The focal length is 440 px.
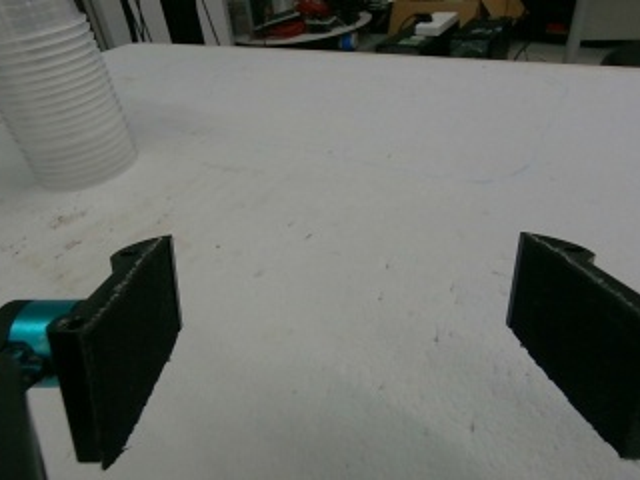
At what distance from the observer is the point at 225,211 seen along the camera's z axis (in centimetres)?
23.6

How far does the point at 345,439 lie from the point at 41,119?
0.245m

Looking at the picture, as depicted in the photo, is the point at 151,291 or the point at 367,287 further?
the point at 367,287

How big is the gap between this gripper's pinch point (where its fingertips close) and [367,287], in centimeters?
7.0

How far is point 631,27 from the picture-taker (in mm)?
1441

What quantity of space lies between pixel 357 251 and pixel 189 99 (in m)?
0.274

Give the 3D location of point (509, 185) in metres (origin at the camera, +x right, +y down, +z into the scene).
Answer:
(0.097, -0.028, 0.228)

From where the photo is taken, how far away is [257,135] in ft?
1.021

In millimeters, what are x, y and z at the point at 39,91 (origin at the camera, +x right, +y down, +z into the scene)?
(-159, -84, 237)

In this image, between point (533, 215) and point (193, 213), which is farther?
point (193, 213)

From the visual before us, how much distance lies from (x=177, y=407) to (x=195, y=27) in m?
1.596

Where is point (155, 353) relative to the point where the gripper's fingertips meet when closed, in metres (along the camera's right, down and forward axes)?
(-0.037, 0.017, -0.024)

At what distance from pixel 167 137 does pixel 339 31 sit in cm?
262.2

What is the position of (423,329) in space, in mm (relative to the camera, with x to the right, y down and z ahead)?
(37, 32, 160)

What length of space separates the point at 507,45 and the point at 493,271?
1795 millimetres

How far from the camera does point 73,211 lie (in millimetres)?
252

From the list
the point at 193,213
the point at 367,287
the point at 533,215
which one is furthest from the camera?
the point at 193,213

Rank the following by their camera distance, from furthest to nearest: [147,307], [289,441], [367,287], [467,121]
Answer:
[467,121] → [367,287] → [289,441] → [147,307]

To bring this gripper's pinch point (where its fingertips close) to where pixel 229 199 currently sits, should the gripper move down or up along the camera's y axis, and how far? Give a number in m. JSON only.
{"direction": "up", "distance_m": 0.030}

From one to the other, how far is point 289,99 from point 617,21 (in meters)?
1.577

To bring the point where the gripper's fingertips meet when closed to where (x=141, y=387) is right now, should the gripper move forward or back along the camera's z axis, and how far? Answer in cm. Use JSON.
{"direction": "back", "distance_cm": 3.2}

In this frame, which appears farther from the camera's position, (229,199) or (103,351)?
(229,199)

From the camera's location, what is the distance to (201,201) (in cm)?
24.7

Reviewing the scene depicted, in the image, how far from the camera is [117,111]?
278mm

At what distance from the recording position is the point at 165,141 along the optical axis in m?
0.321

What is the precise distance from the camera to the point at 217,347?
0.532 ft

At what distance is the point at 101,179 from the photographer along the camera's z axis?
0.276 meters
